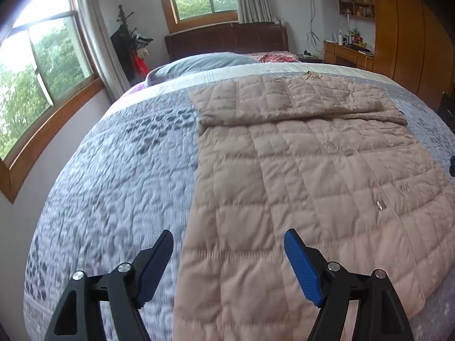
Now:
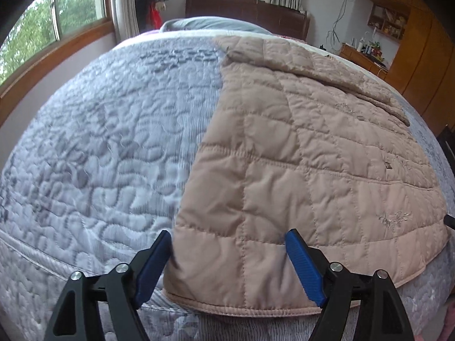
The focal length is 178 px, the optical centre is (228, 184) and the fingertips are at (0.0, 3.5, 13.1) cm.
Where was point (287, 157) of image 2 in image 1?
[259, 247]
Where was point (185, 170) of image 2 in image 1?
[176, 270]
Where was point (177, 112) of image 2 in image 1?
[163, 207]
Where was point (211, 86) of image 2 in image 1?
[190, 167]
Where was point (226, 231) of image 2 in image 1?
[209, 320]
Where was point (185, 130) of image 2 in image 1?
[171, 228]
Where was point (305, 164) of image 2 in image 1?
[278, 248]
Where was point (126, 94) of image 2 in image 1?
[119, 185]
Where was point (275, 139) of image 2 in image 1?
[246, 232]
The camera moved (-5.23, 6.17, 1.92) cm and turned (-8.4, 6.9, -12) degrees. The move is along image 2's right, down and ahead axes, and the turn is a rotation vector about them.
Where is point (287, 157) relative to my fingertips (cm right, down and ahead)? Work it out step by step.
Same point in image 1: (259, 247)
Lens distortion: too large to triangulate
Depth ≈ 14.7 cm
Right of the camera ≈ 5.2 cm
Down from the camera ≈ -2.3 cm
Offset = (right, down, depth) - fingertips = (5.2, -2.3, 14.7) - (0.0, 3.5, 13.1) = (5.2, -5.8, 1.6) cm
Would closing now pinch that exact spot? no
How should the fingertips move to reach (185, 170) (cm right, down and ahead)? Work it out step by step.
Same point in image 1: (176, 270)
Lens distortion: too large to triangulate
Depth ≈ 15.1 cm
Right of the camera = (x - centre x) · depth / focal length = (185 - 228) · 15.1 / 178 = -3.6 cm
Down from the camera = (y - centre y) · depth / focal length = (170 - 184) · 15.1 / 178 = -1.2 cm
Offset = (right, down, depth) - fingertips = (-3.6, -1.2, 15.1) - (0.0, 3.5, 13.1) = (-3.6, -4.7, 2.0) cm
Would closing now pinch that exact spot? no
